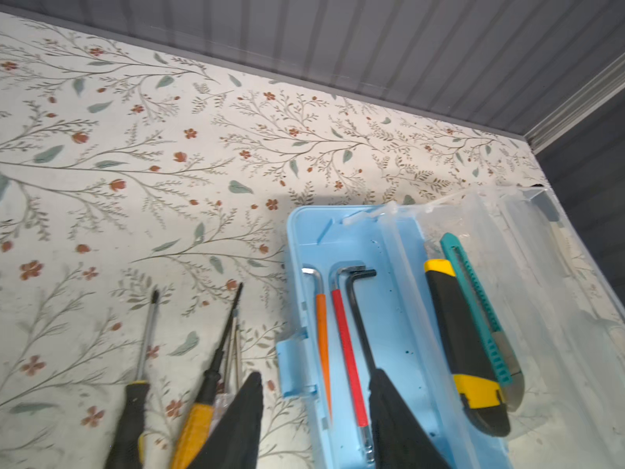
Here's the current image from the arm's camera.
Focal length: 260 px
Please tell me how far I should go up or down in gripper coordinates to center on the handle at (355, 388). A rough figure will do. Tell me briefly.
You'd move 16 cm down.

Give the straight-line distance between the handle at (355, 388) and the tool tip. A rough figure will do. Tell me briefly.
It's 20 cm.

